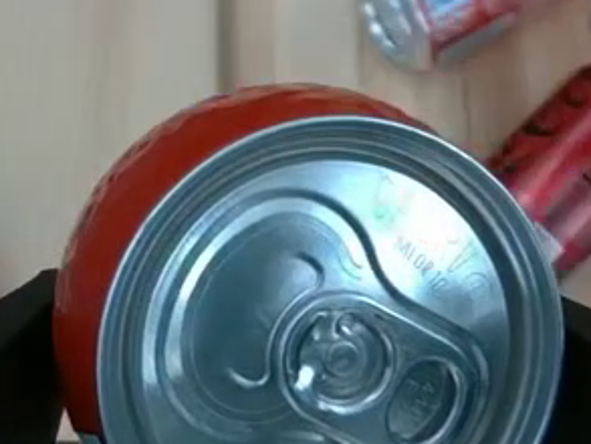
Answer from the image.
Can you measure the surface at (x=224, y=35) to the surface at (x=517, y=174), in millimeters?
About 160mm apart.
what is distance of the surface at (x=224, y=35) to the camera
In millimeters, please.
Around 338mm.
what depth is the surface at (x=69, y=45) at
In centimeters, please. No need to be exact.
Approximately 32cm.
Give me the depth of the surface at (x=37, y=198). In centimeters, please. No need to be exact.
Approximately 31cm.
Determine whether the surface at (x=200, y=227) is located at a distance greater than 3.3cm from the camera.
yes
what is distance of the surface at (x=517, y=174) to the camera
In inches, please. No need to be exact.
That's 12in.
